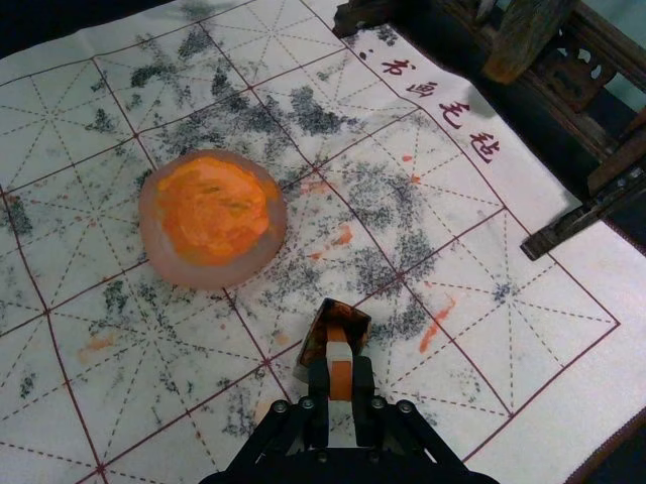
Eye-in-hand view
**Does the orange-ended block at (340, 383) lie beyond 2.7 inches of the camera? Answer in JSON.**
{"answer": true}

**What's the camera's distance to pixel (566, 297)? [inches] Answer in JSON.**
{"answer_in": 10.0}

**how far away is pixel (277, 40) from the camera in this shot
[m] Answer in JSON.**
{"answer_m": 0.353}

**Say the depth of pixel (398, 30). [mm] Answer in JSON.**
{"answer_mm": 362}

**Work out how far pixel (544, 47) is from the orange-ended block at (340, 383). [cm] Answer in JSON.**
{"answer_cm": 23.9}

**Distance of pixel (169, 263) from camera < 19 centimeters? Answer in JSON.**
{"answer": false}

